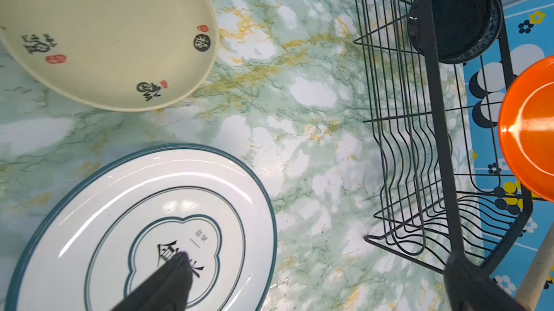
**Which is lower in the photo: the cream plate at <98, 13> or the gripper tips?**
The gripper tips are lower in the photo.

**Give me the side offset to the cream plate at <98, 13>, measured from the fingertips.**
It comes to 0.188 m left.

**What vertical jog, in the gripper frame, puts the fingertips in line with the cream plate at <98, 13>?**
That's 0.063 m up, gripper frame.

